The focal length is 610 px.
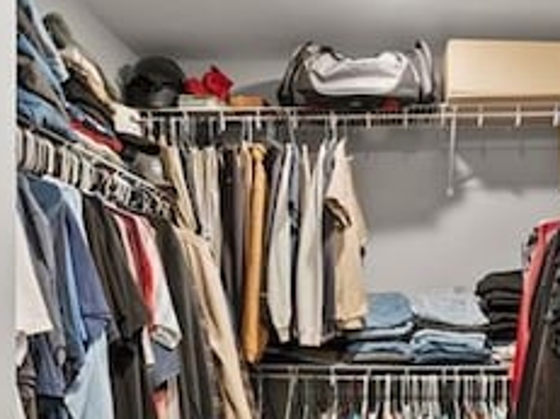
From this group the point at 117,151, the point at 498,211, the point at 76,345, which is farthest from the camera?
the point at 498,211

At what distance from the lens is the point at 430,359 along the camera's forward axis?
7.19 ft

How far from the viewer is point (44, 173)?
153cm

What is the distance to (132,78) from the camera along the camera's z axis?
2653mm

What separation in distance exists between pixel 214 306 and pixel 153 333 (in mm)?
404

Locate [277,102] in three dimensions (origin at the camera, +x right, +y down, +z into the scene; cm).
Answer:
(2, -41, 263)

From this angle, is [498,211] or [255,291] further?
[498,211]

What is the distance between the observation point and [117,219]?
162cm

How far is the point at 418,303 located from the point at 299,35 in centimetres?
121

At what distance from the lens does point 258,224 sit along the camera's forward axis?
2.28 metres

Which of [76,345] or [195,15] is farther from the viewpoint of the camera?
[195,15]

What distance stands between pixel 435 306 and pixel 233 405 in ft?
3.01

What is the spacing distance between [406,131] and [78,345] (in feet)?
6.01

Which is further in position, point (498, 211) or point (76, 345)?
point (498, 211)

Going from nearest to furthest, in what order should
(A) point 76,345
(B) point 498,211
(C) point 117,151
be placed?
(A) point 76,345 < (C) point 117,151 < (B) point 498,211

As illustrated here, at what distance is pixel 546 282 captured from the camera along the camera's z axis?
5.18ft

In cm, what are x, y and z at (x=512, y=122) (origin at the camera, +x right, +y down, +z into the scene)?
(98, -35, 252)

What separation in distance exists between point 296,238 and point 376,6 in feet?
3.05

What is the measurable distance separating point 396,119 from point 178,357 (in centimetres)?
134

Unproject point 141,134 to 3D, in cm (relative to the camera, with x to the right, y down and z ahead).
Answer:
(-42, -21, 213)

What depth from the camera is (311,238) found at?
2240 millimetres

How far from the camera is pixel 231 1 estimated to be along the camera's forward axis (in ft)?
8.24

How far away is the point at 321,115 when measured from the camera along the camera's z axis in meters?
2.51
